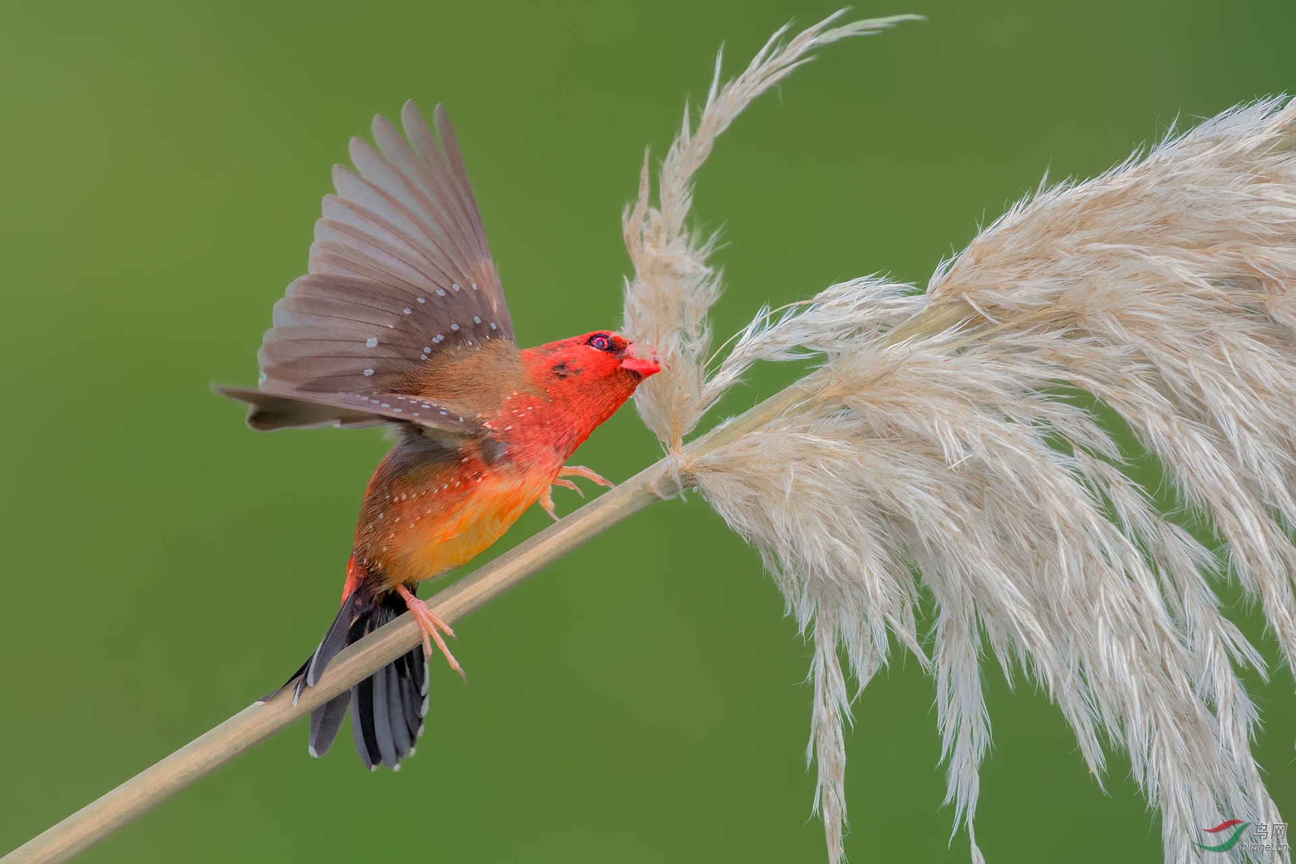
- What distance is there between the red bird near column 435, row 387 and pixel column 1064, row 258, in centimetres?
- 12.5 cm
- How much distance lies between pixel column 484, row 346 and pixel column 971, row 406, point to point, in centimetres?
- 10.2 cm
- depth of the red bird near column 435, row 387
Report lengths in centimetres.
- 26.6 cm
